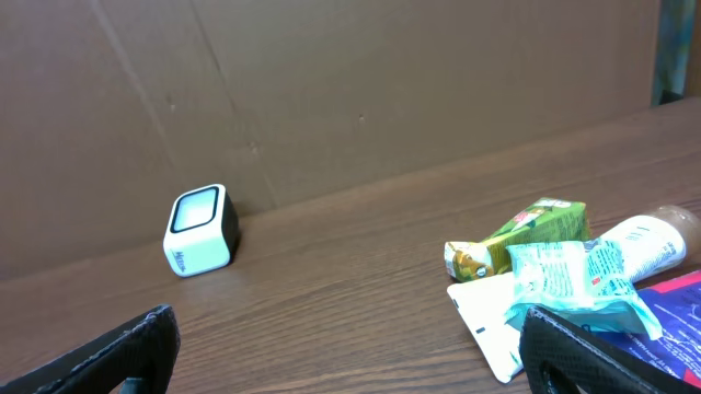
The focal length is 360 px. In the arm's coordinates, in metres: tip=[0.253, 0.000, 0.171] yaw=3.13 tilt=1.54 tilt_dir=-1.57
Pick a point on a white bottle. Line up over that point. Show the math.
White bottle: at (648, 243)
Spot straight below the gripper: below the image
Error right in the image ≈ 0.197 m
Error up in the image ≈ 0.155 m
Image right, in the arm's axes = (cos(yaw), sin(yaw)) = (cos(3.13), sin(3.13)) = (-1.000, 0.012)
Image up, in the arm's axes = (-sin(yaw), cos(yaw)) = (-0.012, -1.000)
Move = error right * image right + error up * image up = 0.197 * (-1.000, 0.012) + 0.155 * (-0.012, -1.000) = (-0.199, -0.153) m
Target = tip + move = (0.253, 0.000) + (-0.199, -0.153) = (0.054, -0.153) m
Length of the move = sqrt((-0.199)^2 + (-0.153)^2) = 0.251 m
Lined up before moving (within 0.02 m)? 0.251 >= 0.02, so no
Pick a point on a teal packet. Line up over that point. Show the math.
Teal packet: at (570, 278)
Spot straight below the gripper: below the image
Error right in the image ≈ 0.118 m
Error up in the image ≈ 0.114 m
Image right, in the arm's axes = (cos(yaw), sin(yaw)) = (cos(3.13), sin(3.13)) = (-1.000, 0.012)
Image up, in the arm's axes = (-sin(yaw), cos(yaw)) = (-0.012, -1.000)
Move = error right * image right + error up * image up = 0.118 * (-1.000, 0.012) + 0.114 * (-0.012, -1.000) = (-0.119, -0.113) m
Target = tip + move = (0.253, 0.000) + (-0.119, -0.113) = (0.134, -0.113) m
Length of the move = sqrt((-0.119)^2 + (-0.113)^2) = 0.164 m
Lined up before moving (within 0.02 m)? 0.164 >= 0.02, so no
